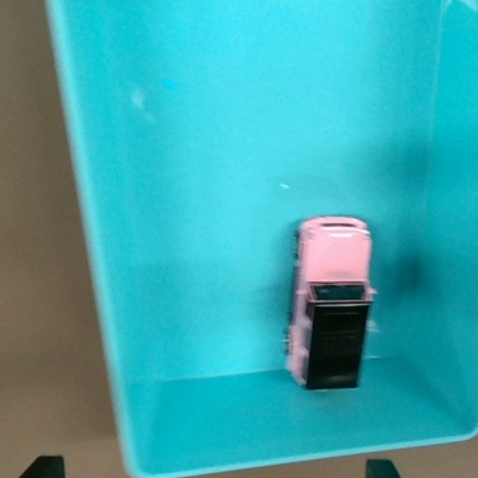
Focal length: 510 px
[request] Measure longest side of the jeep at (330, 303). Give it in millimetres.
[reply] Roughly 130 millimetres.
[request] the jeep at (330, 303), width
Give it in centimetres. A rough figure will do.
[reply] Around 6 centimetres, I'd say.
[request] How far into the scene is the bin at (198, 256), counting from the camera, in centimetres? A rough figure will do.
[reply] Approximately 38 centimetres.
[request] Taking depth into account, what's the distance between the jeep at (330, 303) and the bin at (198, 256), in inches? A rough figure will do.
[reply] The distance is about 4 inches.
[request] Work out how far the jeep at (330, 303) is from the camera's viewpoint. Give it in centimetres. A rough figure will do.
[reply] Close to 36 centimetres.
